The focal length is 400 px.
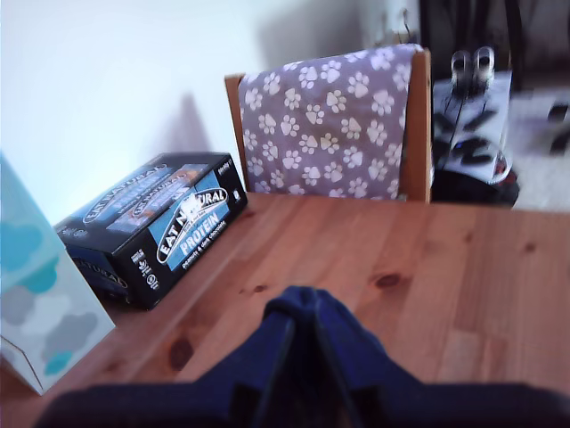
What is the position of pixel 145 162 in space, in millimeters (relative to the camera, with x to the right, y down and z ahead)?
(-231, -89, 640)

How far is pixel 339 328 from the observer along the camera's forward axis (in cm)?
10.4

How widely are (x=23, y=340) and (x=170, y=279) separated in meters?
0.163

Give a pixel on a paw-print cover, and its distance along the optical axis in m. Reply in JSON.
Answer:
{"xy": [329, 124], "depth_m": 0.610}

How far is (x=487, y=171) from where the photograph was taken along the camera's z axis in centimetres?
116.0

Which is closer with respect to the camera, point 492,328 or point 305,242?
point 492,328

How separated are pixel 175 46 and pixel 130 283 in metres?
0.420

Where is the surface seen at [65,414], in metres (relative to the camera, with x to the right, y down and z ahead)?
(-0.030, 0.026, 0.054)

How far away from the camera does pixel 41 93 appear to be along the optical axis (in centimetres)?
49.4

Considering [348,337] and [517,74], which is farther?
[517,74]

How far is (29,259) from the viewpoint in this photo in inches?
14.84

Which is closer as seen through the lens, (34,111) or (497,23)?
(34,111)

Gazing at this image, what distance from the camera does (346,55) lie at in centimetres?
58.8

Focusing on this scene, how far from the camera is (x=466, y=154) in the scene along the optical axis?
126.5 centimetres

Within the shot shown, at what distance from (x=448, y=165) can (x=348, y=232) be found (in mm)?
829

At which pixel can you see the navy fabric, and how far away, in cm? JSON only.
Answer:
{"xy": [347, 343], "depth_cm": 9.6}

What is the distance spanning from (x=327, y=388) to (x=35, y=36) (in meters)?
0.561

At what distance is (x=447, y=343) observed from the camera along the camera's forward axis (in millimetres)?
358

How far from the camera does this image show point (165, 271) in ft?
1.629
